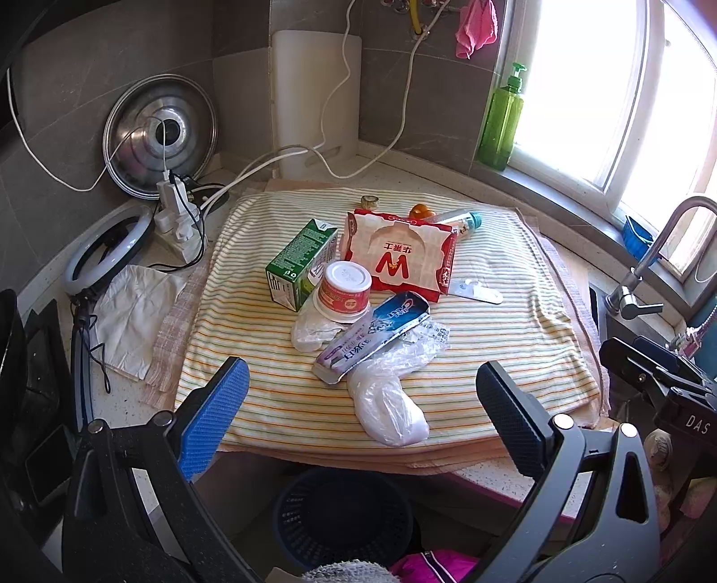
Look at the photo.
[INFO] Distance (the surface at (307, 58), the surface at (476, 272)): 0.529 metres.
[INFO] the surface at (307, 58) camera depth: 0.420 metres.
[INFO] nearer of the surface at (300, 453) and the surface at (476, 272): The surface at (300, 453).
